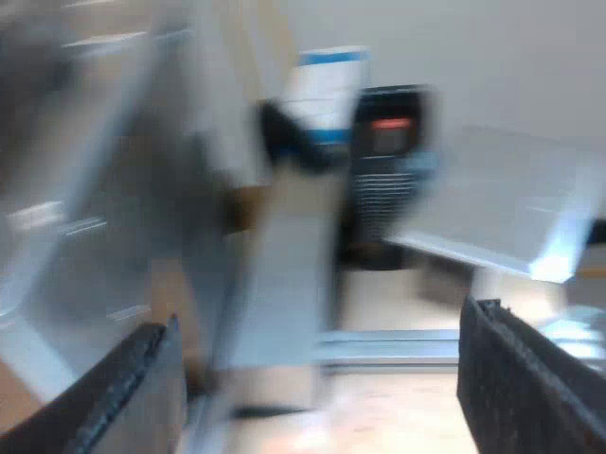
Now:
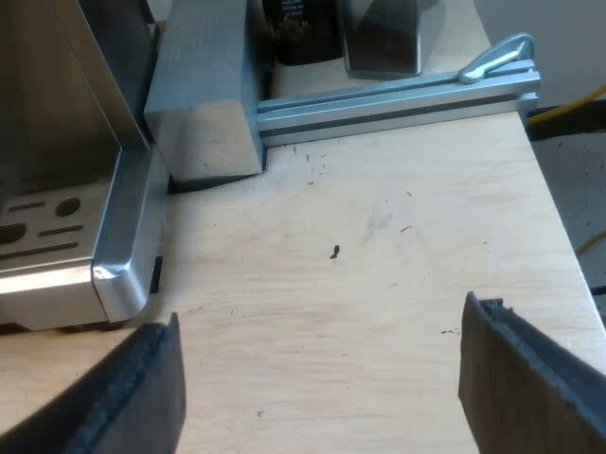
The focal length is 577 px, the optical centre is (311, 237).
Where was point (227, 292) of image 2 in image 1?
out of view
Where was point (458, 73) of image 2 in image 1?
hidden
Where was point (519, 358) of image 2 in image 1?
on the gripper
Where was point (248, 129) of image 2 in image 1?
[311, 382]
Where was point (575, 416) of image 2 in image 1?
on the gripper
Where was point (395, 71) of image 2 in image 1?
[449, 303]
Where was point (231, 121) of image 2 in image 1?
[296, 377]
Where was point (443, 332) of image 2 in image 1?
out of view
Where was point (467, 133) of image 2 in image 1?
hidden
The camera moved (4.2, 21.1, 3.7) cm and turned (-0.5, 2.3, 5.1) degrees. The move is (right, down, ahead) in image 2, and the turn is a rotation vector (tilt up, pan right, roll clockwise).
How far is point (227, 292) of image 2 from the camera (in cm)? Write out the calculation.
Match in image 1: out of view, so can't triangulate
Depth by eye ≈ 42.6 cm
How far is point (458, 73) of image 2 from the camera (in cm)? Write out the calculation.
Match in image 1: hidden, so can't triangulate
Depth by eye ≈ 50.1 cm
